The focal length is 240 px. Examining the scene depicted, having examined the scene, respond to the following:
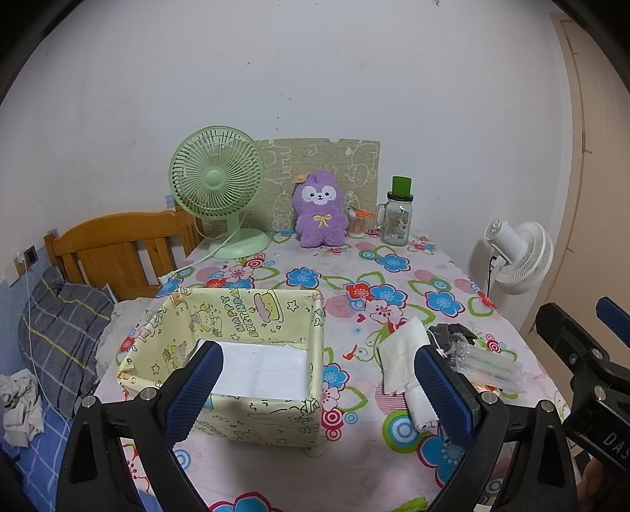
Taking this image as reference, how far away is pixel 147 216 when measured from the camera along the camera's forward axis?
638mm

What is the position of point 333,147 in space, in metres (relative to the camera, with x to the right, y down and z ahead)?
(0.048, -0.373, 0.633)

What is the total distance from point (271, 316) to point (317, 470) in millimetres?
190

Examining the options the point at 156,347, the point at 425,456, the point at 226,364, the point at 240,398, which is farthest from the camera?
the point at 226,364

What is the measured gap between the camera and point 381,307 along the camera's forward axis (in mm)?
412

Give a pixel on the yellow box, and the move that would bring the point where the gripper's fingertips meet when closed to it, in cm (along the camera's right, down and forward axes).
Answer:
(252, 343), offset (-9.0, 6.0, 18.9)

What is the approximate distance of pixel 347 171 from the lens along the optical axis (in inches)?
26.47

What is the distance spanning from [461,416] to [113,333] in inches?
26.85

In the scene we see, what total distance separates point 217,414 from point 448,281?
50.0cm

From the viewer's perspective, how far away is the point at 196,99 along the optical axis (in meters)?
0.510

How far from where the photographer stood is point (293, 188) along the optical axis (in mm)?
690

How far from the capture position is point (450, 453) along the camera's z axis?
17.9cm

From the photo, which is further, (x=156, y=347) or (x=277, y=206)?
(x=277, y=206)

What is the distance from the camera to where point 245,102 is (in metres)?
0.541

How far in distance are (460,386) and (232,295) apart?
267mm

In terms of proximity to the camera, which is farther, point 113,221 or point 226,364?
point 113,221

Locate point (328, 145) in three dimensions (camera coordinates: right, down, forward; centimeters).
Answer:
(3.4, -37.8, 63.0)

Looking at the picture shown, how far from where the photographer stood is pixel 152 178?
2.003 feet
